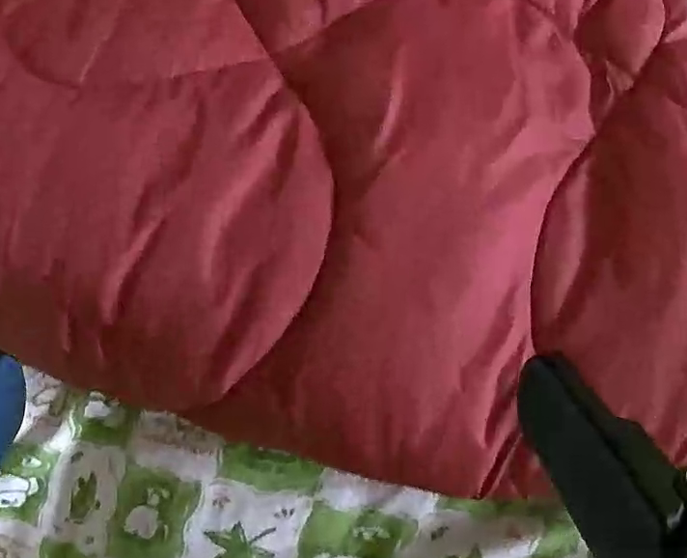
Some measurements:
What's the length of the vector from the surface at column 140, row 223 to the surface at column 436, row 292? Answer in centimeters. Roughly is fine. 9 centimeters
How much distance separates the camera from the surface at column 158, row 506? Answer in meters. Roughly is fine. 0.22 meters
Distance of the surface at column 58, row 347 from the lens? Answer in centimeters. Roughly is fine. 18 centimeters
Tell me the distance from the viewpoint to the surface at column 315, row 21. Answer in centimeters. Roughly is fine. 20 centimeters
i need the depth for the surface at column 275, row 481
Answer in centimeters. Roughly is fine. 21 centimeters
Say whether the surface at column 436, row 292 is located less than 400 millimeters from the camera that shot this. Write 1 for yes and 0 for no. 1
